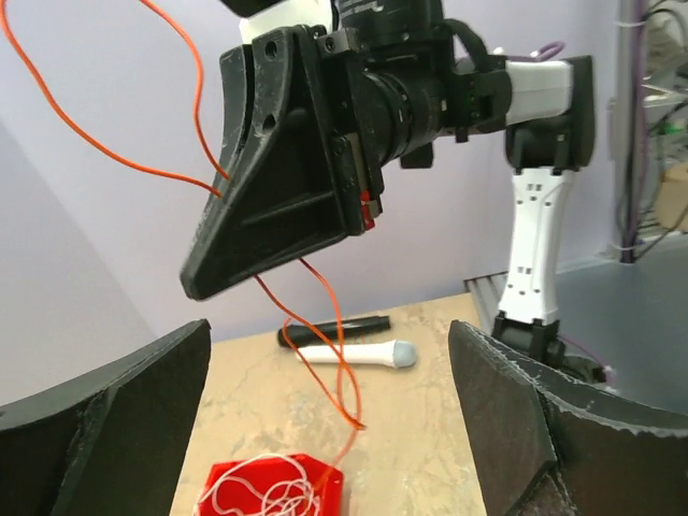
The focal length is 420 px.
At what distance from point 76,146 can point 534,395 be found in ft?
3.00

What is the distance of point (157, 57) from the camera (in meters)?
0.69

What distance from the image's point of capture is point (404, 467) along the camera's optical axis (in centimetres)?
58.8

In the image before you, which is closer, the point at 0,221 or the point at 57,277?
the point at 0,221

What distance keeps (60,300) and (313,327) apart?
47.8 cm

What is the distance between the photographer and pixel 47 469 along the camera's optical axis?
6.8 cm

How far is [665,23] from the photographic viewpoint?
1.944 feet

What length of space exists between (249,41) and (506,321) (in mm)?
469

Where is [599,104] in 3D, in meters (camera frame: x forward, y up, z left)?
(0.684, 0.258, -0.410)

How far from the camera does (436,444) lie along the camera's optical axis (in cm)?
60.2

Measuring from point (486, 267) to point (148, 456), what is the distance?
0.83 meters

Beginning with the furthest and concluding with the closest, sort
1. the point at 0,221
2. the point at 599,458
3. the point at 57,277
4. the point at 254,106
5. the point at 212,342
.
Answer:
the point at 212,342, the point at 57,277, the point at 0,221, the point at 254,106, the point at 599,458

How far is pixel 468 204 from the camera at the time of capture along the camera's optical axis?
797 mm

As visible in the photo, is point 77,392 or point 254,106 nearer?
point 77,392

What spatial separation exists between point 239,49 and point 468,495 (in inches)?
22.00

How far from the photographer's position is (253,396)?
791mm

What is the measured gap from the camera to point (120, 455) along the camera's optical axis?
0.292 feet

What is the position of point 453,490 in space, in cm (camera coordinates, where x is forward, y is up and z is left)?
(54.2, -29.9, -13.3)

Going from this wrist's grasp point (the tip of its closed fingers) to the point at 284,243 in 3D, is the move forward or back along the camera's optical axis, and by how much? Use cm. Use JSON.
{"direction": "forward", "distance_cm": 5.4}

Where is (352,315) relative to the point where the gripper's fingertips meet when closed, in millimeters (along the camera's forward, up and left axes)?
(797, -97, -11)

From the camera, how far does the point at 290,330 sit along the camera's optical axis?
0.86 m

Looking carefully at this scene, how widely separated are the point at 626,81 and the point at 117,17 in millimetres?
798

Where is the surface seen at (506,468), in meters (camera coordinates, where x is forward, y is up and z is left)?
(0.096, -0.048, -0.036)

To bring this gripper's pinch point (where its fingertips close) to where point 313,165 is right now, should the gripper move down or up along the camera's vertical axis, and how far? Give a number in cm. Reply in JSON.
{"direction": "up", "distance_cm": 7.1}

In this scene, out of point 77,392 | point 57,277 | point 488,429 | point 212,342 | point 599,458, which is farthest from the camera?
point 212,342

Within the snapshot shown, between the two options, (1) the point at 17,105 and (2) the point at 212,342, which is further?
(2) the point at 212,342

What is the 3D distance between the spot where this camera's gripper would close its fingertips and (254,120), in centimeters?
10.5
